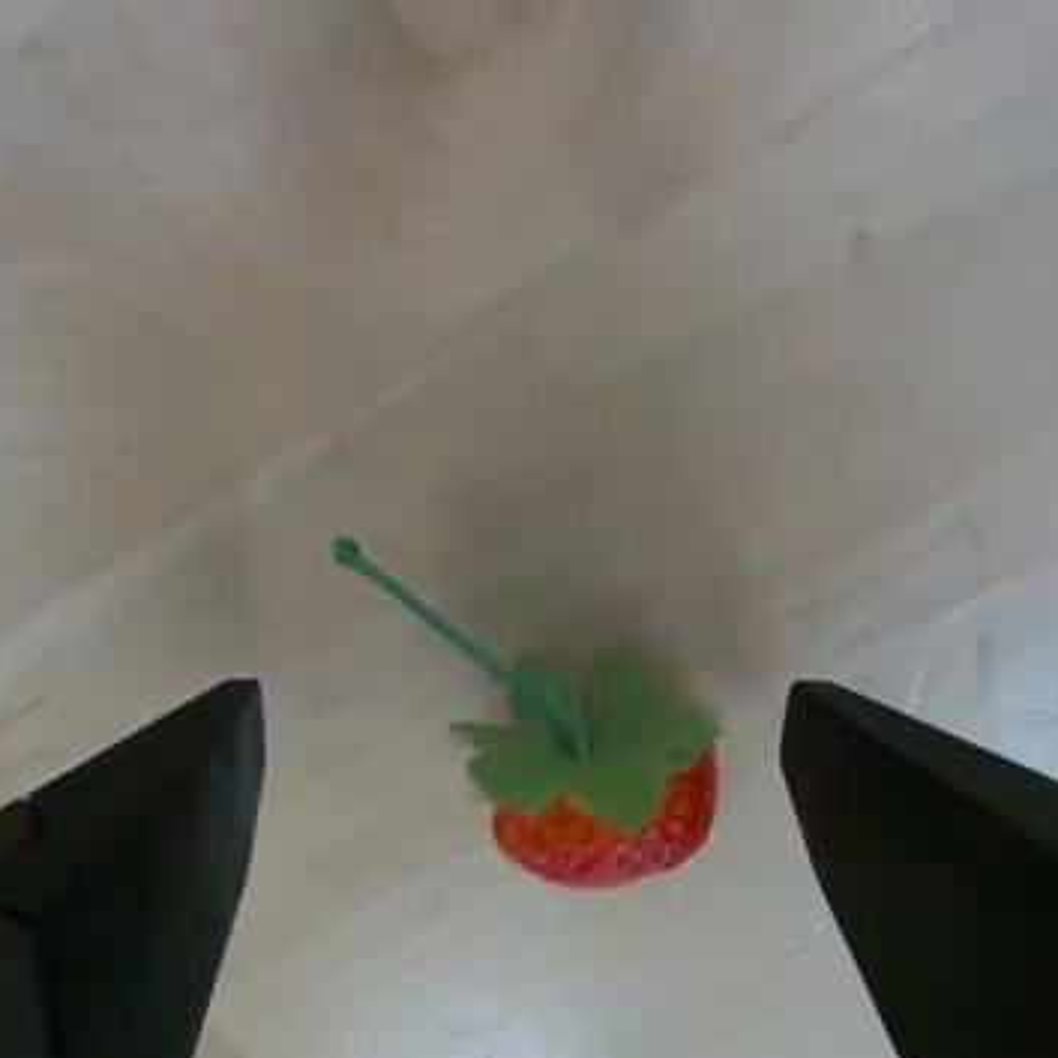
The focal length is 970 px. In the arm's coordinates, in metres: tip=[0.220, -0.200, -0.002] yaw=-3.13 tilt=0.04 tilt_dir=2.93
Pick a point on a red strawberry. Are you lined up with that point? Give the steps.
Red strawberry: at (612, 816)
Where the gripper would land: (498, 716)
Offset right in the picture ≈ 0.011 m
Offset up in the picture ≈ -0.007 m
Picture right, in the arm's axes = (cos(yaw), sin(yaw)) = (cos(-3.13), sin(-3.13)) = (-1.000, -0.012)
Picture up, in the arm's axes = (-sin(yaw), cos(yaw)) = (0.012, -1.000)
Move = offset right × picture right + offset up × picture up = 0.011 × (-1.000, -0.012) + (-0.007) × (0.012, -1.000) = (-0.011, 0.007) m
Goal = tip + move = (0.220, -0.200) + (-0.011, 0.007) = (0.209, -0.193) m
Distance to move = √((-0.011)² + 0.007²) = 0.013 m
Lined up (within 0.02 m)? 0.013 < 0.02, so yes
